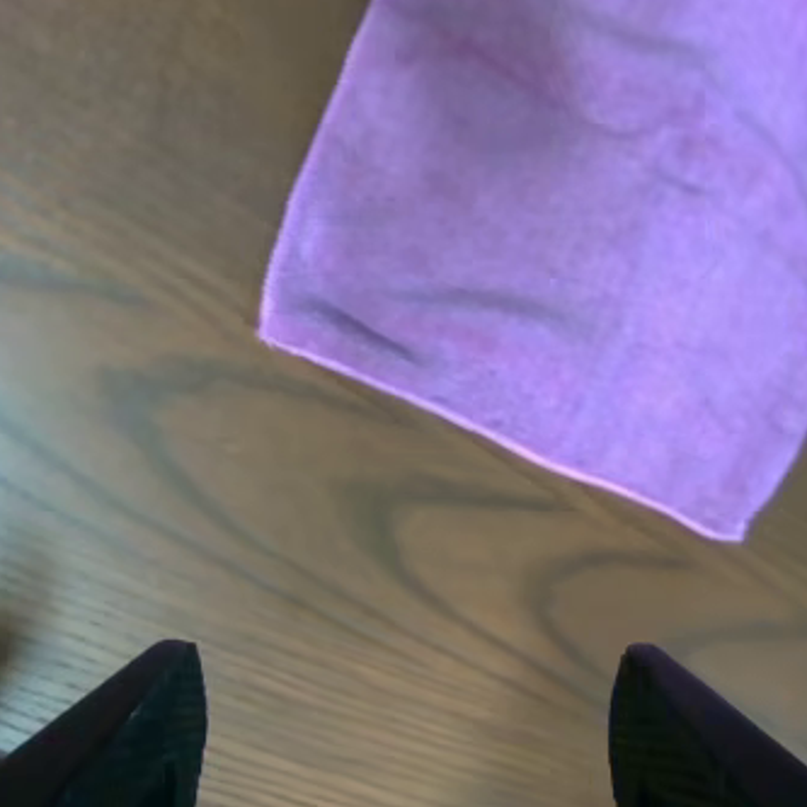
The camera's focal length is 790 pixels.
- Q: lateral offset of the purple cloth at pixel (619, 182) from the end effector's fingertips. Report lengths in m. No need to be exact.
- 0.10 m right.
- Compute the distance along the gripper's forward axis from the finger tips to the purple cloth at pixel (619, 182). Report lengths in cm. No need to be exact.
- Around 30 cm.
